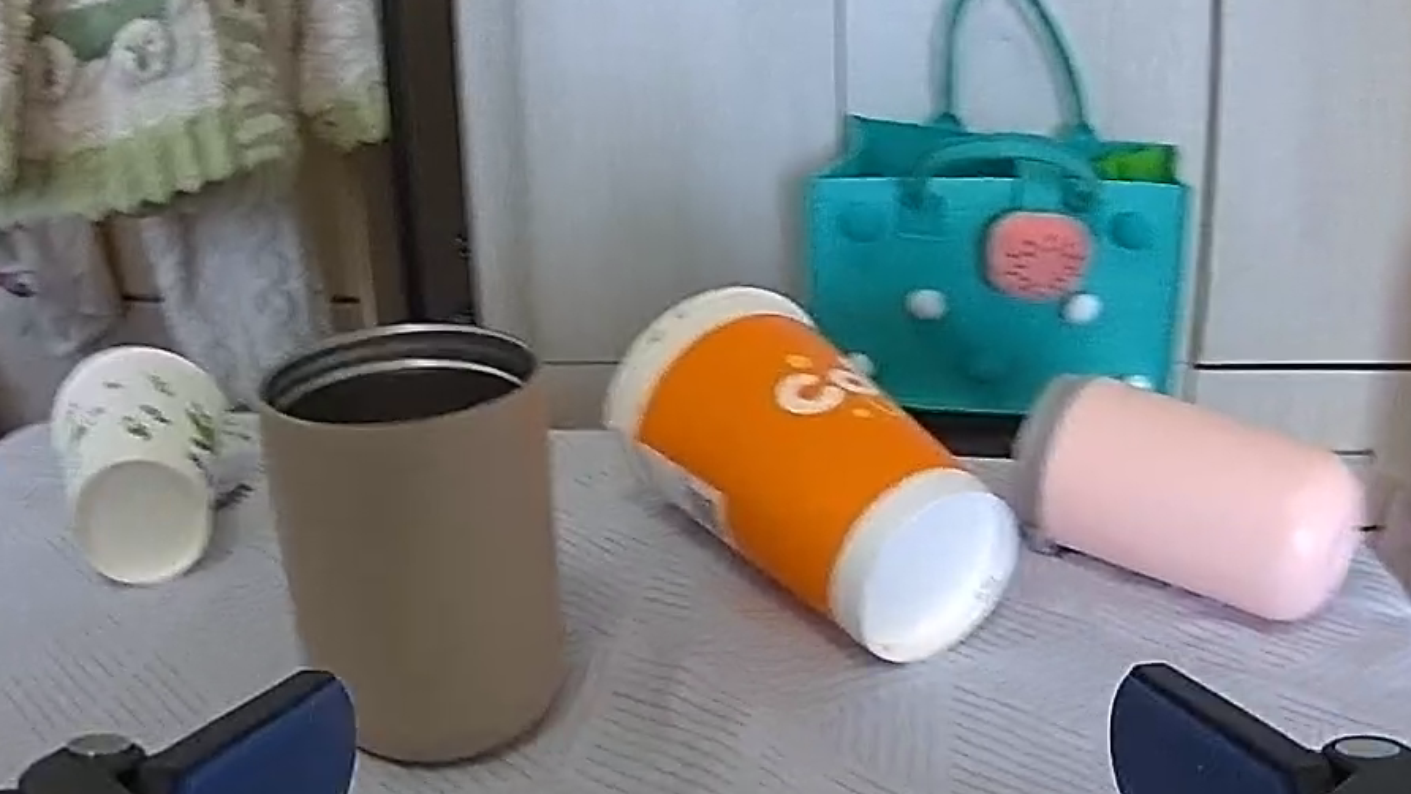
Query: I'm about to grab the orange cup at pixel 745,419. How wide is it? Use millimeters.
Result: 68 mm
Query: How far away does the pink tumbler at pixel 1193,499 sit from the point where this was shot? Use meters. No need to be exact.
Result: 0.36 m
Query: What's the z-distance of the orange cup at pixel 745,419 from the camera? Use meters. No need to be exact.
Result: 0.38 m
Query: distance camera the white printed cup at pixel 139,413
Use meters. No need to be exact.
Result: 0.40 m
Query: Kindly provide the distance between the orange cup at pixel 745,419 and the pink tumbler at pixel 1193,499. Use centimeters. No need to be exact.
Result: 15 cm
